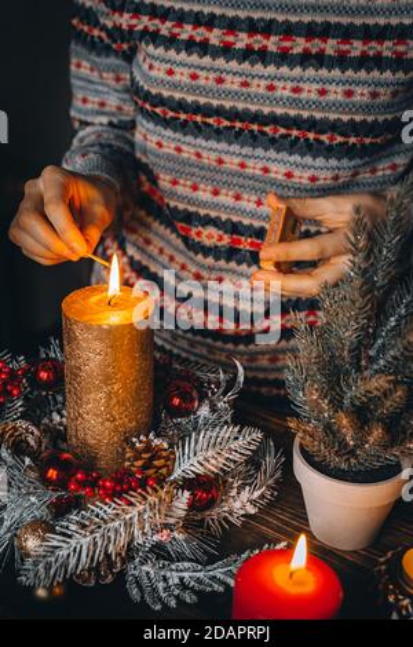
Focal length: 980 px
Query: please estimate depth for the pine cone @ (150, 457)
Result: 74.3 cm
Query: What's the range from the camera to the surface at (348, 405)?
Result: 71.2 cm
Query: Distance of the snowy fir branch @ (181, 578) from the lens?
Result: 70.8 cm
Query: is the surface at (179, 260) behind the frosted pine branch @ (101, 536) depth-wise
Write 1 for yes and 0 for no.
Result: 1
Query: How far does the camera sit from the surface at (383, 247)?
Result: 71.3 cm
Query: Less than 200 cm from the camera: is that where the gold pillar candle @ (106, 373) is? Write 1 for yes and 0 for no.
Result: 1
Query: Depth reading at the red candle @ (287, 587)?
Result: 64.1 cm
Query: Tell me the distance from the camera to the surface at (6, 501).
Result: 73.4 cm
